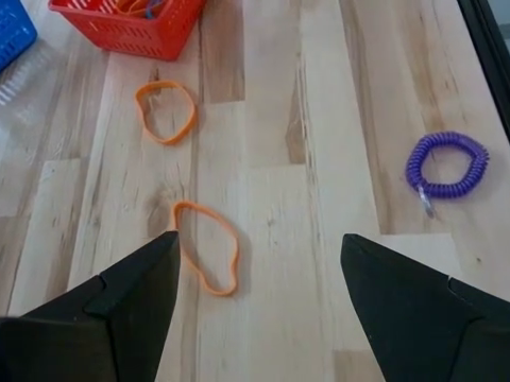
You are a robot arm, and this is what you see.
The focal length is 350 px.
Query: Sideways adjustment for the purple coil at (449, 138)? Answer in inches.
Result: 5.6 in right
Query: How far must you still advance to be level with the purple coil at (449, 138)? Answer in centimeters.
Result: ~13.9 cm
